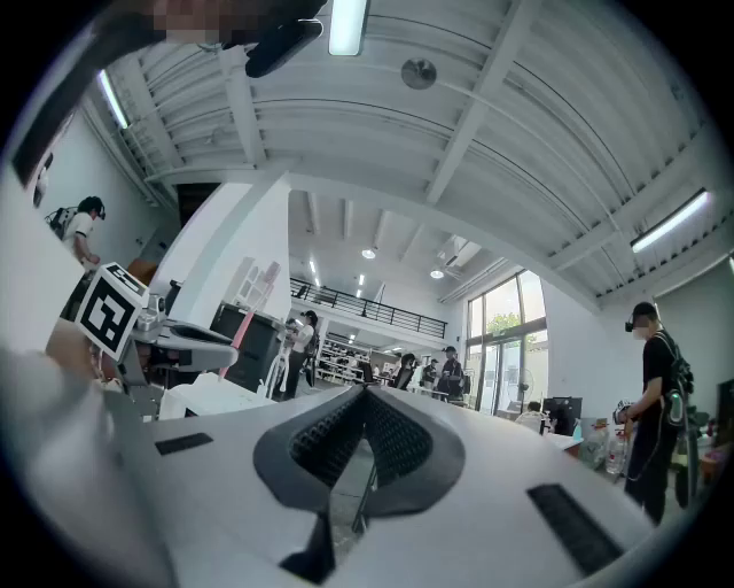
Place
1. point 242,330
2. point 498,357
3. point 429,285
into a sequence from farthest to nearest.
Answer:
point 429,285
point 498,357
point 242,330

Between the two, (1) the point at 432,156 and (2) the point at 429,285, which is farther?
(2) the point at 429,285

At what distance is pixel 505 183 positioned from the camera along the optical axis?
1.154 m

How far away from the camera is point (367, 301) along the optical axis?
720.3 centimetres

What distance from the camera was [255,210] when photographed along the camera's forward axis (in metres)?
1.171

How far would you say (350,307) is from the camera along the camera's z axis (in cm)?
714.7

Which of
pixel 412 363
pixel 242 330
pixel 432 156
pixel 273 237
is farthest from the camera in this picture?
pixel 273 237

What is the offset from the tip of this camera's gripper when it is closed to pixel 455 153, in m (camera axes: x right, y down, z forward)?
(0.662, -1.138, 0.870)

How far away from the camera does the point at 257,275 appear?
2.505m

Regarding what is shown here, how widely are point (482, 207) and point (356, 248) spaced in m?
6.396

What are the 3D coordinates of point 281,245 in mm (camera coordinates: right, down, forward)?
(-1837, -1151, 3376)

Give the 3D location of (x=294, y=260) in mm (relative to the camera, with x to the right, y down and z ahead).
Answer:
(-3246, -1721, 7191)

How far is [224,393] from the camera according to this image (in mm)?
709

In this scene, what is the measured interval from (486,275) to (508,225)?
14.642ft

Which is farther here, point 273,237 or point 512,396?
point 512,396

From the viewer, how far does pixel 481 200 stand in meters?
1.408

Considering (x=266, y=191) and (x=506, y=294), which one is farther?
(x=506, y=294)

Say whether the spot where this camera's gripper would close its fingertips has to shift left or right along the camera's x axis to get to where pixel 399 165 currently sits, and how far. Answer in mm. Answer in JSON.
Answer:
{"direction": "right", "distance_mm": 305}

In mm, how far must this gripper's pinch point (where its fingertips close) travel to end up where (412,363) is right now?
1907

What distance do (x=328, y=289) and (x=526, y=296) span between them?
7.044 meters

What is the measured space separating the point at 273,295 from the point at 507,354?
6.507m

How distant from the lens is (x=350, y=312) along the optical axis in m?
6.877

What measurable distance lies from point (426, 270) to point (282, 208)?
6.538 metres

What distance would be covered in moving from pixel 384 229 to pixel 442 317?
14.879 ft

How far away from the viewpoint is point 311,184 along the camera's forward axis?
148.4cm

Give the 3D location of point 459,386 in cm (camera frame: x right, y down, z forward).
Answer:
(164.1, 156.4, 269.8)

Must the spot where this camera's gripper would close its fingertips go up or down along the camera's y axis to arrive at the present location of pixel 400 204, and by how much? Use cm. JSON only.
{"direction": "up", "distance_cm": 94.9}
